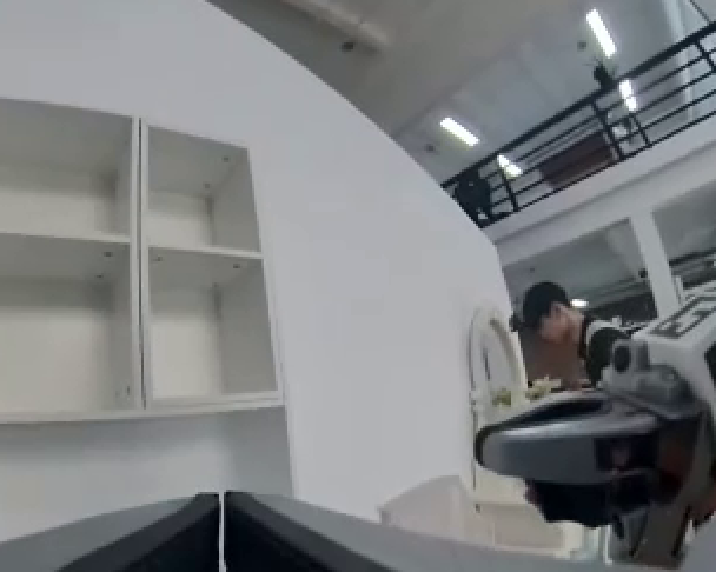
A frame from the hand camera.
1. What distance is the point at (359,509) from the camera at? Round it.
41 inches or so.
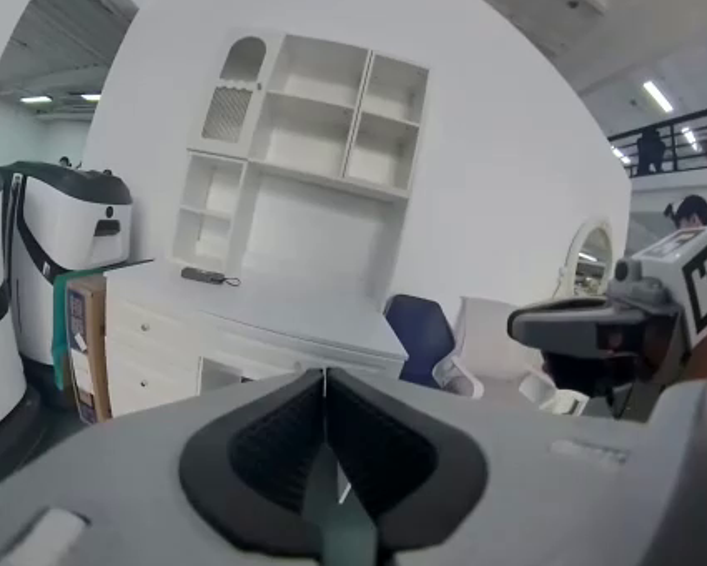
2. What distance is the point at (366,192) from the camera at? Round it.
43 inches or so.
